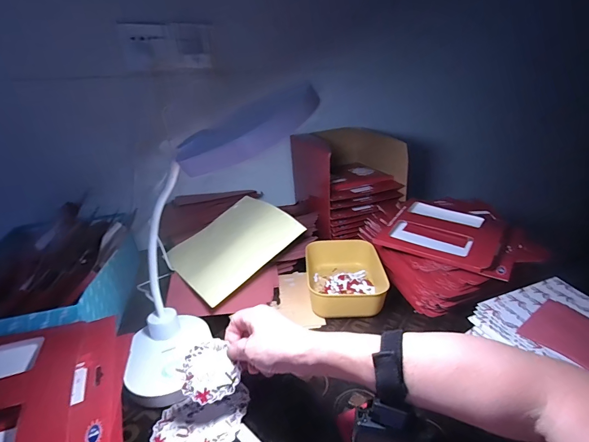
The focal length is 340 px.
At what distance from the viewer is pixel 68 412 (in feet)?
1.189

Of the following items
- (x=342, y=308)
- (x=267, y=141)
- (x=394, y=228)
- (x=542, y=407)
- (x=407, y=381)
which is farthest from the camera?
(x=267, y=141)

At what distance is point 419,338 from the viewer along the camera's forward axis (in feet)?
1.037

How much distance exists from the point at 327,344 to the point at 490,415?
14.9 centimetres

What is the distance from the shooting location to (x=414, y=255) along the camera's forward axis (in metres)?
0.610

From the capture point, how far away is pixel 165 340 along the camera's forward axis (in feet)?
1.773

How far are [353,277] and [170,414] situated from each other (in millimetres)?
375

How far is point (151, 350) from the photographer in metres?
0.525

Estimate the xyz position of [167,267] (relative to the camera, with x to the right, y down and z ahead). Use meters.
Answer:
(-0.235, 0.088, 0.675)

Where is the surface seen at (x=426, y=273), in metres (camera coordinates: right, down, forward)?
(0.232, 0.091, 0.580)

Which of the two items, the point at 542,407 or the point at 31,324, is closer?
the point at 542,407

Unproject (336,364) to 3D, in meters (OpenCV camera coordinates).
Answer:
(0.042, 0.137, 0.327)

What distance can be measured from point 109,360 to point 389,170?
2.248 ft

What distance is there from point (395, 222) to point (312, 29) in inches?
22.61

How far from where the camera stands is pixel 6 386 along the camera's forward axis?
1.334 feet

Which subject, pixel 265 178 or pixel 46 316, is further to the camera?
pixel 265 178

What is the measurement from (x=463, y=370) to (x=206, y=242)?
0.529m

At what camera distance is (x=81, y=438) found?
0.349 m

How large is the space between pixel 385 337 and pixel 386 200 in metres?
0.542

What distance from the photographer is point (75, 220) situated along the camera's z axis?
62.1 centimetres

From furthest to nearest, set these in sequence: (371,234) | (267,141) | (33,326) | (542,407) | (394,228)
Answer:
(267,141) > (371,234) > (394,228) > (33,326) > (542,407)

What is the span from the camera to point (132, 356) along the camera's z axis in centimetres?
51.5

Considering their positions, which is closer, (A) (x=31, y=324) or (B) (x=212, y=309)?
(A) (x=31, y=324)
